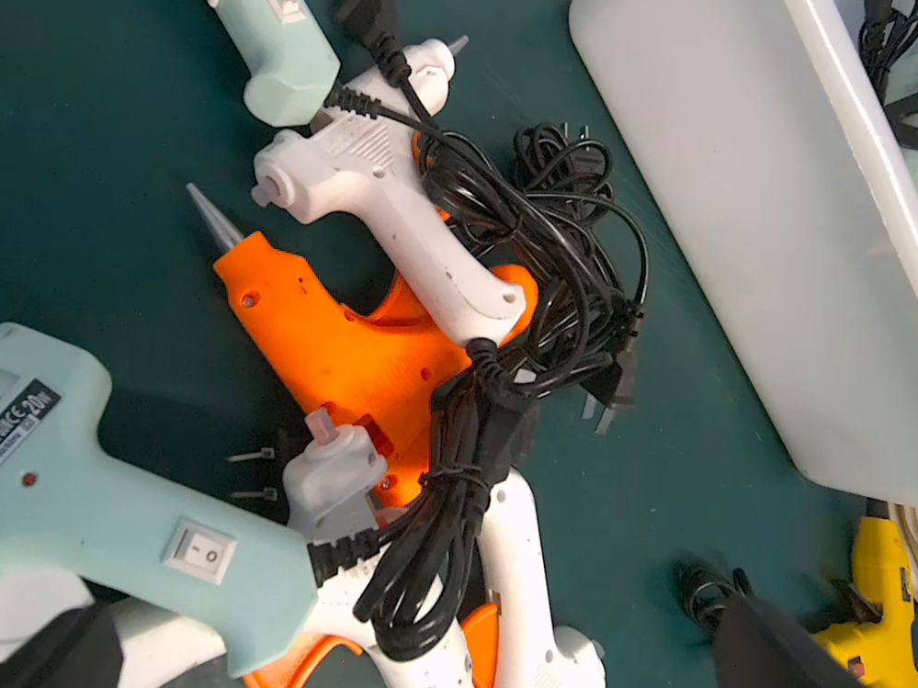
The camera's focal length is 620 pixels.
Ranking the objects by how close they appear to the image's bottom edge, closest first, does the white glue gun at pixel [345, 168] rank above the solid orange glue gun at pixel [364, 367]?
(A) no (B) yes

(A)

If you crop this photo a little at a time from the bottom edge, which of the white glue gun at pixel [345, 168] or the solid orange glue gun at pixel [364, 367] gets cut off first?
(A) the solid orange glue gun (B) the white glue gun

(A)

